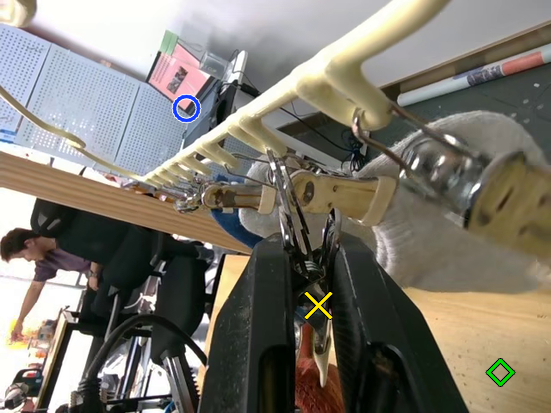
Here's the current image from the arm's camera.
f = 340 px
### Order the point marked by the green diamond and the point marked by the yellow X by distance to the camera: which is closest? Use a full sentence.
Of the point marked by the green diamond and the point marked by the yellow X, nearest the camera position is the point marked by the yellow X.

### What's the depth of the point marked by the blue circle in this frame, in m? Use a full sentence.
The z-distance from the camera to the point marked by the blue circle is 1.467 m.

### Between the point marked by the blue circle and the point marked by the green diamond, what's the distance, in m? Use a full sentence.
From the point marked by the blue circle to the point marked by the green diamond it is 1.444 m.

